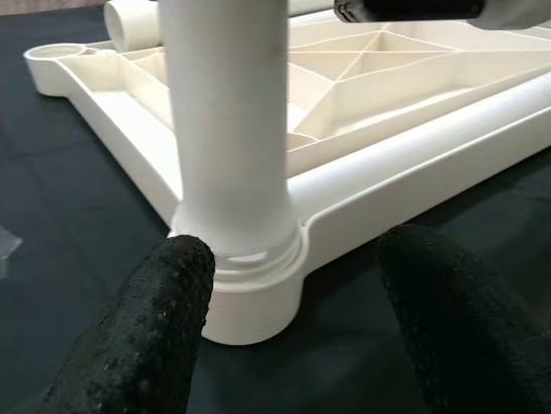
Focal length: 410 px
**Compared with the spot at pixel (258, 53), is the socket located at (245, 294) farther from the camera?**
yes

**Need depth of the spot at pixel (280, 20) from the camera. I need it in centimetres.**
11.5 centimetres or so.

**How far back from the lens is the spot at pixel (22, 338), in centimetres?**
The depth is 16.6 centimetres.

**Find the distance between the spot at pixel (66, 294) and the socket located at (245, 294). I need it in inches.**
It comes to 3.7 inches.

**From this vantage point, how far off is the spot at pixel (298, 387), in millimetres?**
Looks like 153 millimetres.

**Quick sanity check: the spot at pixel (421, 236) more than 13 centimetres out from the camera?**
no

